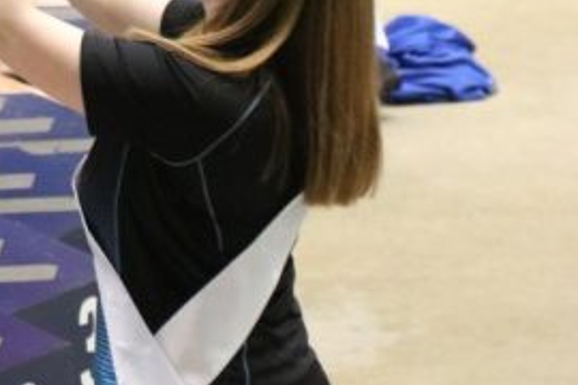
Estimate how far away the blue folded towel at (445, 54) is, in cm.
1150.8
